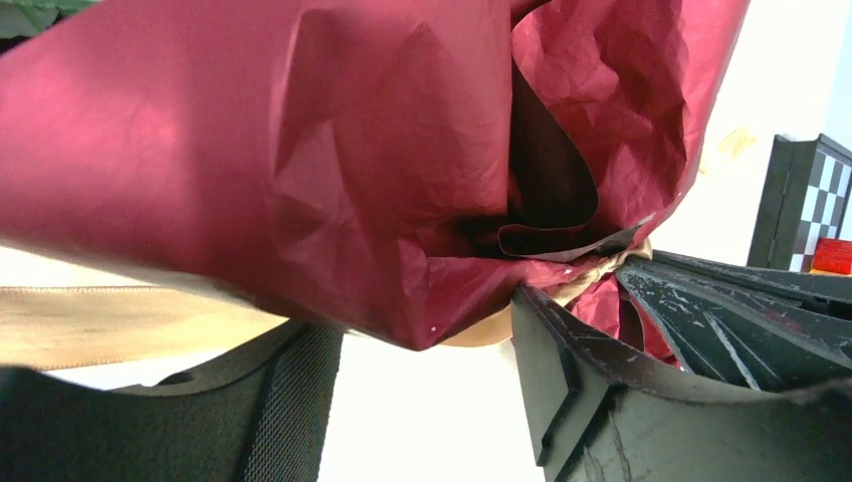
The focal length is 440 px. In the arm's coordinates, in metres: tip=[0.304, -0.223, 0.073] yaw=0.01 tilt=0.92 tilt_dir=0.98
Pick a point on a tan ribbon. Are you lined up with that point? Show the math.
Tan ribbon: at (69, 326)
Where the gripper would land if lowered straight down: (433, 297)
Offset right in the picture: about -0.101 m
Offset up in the picture: about -0.008 m
Picture right, in the arm's axes = (cos(yaw), sin(yaw)) = (cos(0.01), sin(0.01)) = (1.000, 0.010)
Picture up, in the arm's axes = (-sin(yaw), cos(yaw)) = (-0.010, 1.000)
Move = offset right * picture right + offset up * picture up = -0.101 * (1.000, 0.010) + (-0.008) * (-0.010, 1.000) = (-0.101, -0.009) m
Goal = tip + move = (0.304, -0.223) + (-0.101, -0.009) = (0.203, -0.232) m
Length of the move = sqrt((-0.101)^2 + (-0.009)^2) = 0.101 m
Lined up (within 0.02 m)? 0.101 >= 0.02, so no
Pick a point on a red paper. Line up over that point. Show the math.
Red paper: at (255, 148)
Where the gripper would land if lowered straight down: (433, 297)
Offset right in the picture: about -0.070 m
Offset up in the picture: about 0.045 m
Picture right, in the arm's axes = (cos(yaw), sin(yaw)) = (cos(0.01), sin(0.01)) = (1.000, 0.010)
Picture up, in the arm's axes = (-sin(yaw), cos(yaw)) = (-0.010, 1.000)
Move = offset right * picture right + offset up * picture up = -0.070 * (1.000, 0.010) + 0.045 * (-0.010, 1.000) = (-0.070, 0.044) m
Goal = tip + move = (0.304, -0.223) + (-0.070, 0.044) = (0.234, -0.179) m
Length of the move = sqrt((-0.070)^2 + 0.044^2) = 0.083 m
Lined up before moving (within 0.02 m)? 0.083 >= 0.02, so no
